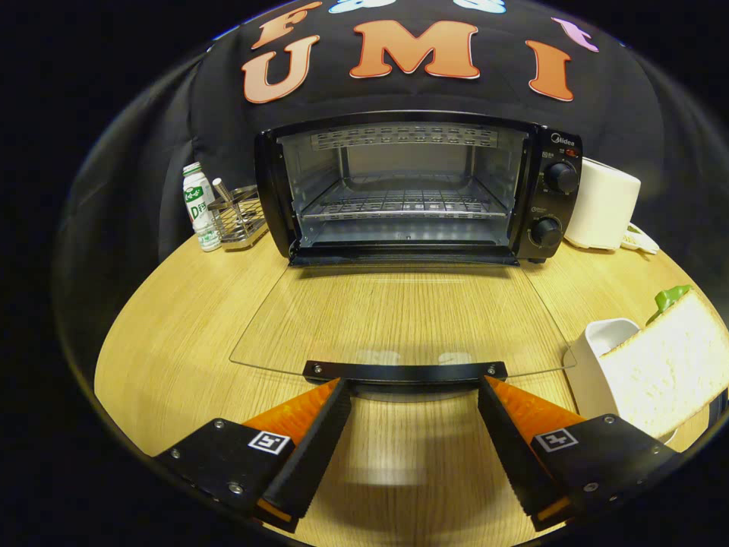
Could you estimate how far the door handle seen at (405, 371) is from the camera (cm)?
15.4

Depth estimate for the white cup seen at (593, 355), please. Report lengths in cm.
10.4

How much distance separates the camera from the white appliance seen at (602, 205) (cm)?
22.3

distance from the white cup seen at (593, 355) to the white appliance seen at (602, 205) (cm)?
29.1

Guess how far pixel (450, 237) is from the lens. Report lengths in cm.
27.6

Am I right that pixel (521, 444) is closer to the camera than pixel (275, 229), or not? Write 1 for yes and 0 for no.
1

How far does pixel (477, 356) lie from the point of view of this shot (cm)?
17.1

